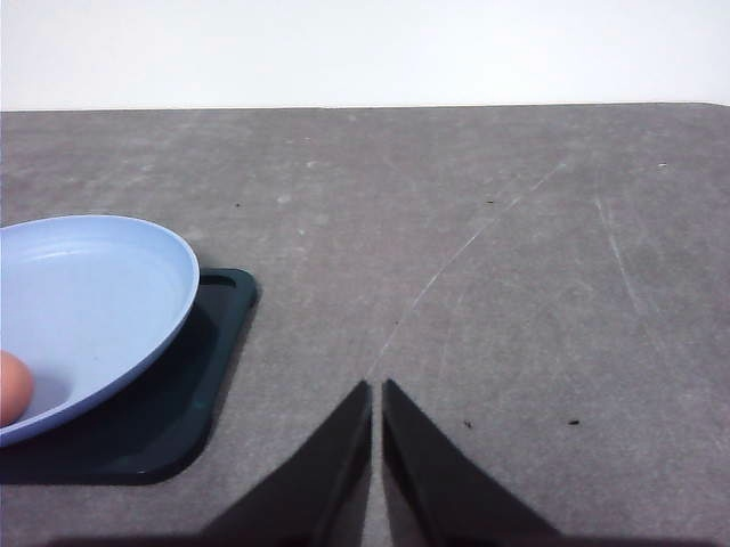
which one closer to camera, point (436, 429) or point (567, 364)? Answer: point (436, 429)
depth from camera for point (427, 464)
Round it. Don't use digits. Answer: eight centimetres
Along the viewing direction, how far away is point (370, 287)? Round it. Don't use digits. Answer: thirty-six centimetres
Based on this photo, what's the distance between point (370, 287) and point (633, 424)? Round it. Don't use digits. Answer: eighteen centimetres
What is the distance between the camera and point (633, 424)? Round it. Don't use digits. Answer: twenty-six centimetres
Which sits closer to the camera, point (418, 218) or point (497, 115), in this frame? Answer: point (418, 218)
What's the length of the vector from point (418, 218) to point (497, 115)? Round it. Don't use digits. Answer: thirty-one centimetres
